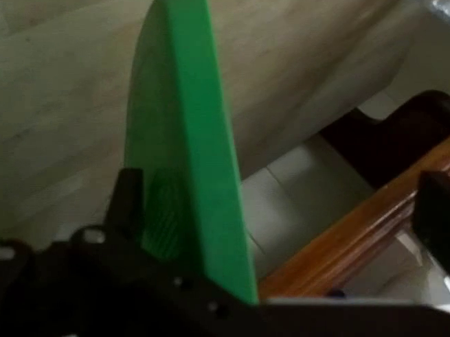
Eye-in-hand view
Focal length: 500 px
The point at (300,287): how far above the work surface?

It's 0.139 meters up.

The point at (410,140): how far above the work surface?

Its height is 0.085 meters.

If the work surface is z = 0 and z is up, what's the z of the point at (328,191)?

It's 0.057 meters up.

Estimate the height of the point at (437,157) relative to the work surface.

It's 0.126 meters up.

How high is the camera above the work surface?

The camera is at 0.165 meters.

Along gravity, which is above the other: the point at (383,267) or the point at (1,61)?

The point at (383,267) is higher.

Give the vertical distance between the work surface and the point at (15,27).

Its height is 0.000 meters.

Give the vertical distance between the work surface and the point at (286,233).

It's 0.069 meters up.

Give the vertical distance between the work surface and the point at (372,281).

Its height is 0.170 meters.

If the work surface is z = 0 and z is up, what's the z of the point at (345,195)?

It's 0.074 meters up.

